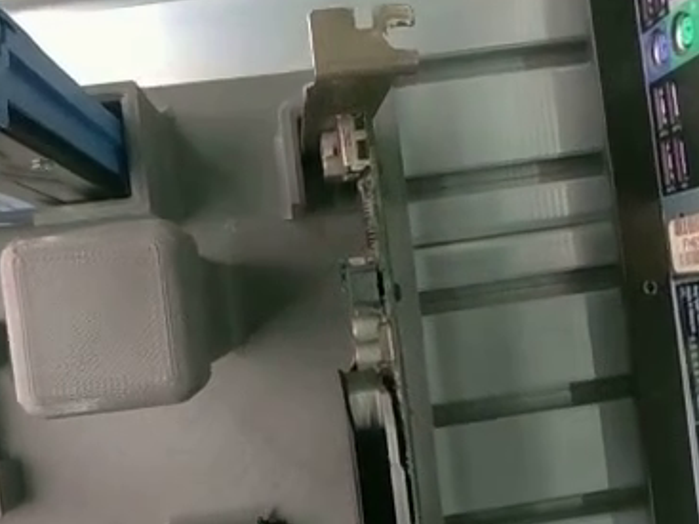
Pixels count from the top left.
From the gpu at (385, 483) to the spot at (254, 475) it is 8.8 centimeters.
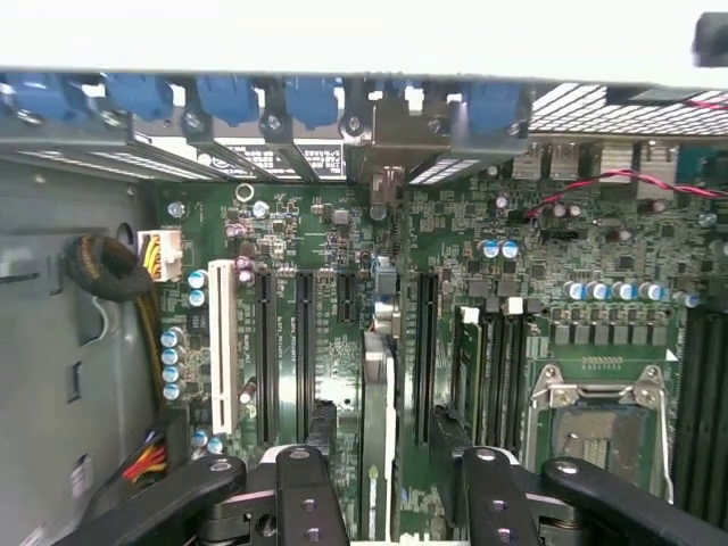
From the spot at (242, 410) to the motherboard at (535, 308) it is 15.6 centimeters.
